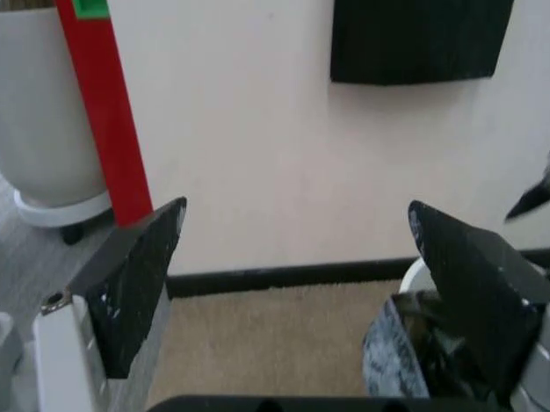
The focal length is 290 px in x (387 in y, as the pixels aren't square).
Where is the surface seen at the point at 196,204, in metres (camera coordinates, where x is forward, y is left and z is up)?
(0.648, 0.179, 0.003)

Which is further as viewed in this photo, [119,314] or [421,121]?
[421,121]

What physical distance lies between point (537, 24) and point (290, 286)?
2.132ft

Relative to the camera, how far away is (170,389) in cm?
57.1

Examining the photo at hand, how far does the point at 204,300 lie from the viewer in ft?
2.42

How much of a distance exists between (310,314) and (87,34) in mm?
706

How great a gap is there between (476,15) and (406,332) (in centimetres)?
45.5

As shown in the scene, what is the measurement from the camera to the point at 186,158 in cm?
60.0

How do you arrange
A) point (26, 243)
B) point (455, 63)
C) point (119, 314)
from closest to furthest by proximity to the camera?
1. point (119, 314)
2. point (455, 63)
3. point (26, 243)

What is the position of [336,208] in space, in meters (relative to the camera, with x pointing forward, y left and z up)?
(0.677, -0.146, -0.005)

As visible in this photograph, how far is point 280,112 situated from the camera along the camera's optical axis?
1.871 ft

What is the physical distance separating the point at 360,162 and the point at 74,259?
0.85 m

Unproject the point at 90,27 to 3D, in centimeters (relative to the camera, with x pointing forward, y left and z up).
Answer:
(61.3, 40.3, 29.2)

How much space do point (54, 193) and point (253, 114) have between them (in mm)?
658

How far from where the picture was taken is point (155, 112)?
555 mm

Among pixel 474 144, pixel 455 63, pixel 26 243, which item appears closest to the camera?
pixel 455 63

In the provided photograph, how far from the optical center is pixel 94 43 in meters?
0.62

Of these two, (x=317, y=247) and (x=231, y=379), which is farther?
(x=317, y=247)

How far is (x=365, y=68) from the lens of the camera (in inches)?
20.16

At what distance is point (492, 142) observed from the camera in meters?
0.62

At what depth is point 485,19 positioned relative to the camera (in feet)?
1.61

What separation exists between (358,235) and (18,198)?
996mm
